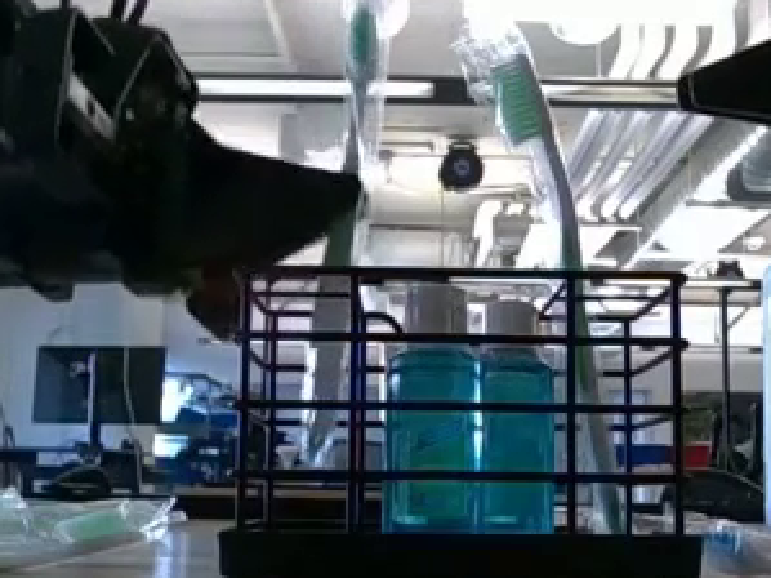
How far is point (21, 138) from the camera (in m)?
0.255
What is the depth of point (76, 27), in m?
0.266
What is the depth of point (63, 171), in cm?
25.9
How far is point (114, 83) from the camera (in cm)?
33.9
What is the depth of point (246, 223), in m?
0.322
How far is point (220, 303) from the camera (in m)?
0.424
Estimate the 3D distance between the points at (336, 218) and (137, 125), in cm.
8.2
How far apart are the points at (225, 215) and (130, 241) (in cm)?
5.4
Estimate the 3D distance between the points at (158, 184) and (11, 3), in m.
0.140
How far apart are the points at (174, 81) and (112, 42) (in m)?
0.089
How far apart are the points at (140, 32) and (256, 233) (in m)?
0.100
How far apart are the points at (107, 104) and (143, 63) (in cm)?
3.2
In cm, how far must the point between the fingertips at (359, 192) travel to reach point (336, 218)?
1.4
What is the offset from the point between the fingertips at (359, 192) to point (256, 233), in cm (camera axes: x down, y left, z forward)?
1.8, 4.0, -0.9
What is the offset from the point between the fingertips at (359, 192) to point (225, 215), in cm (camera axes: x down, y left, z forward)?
1.3, 5.0, -1.5
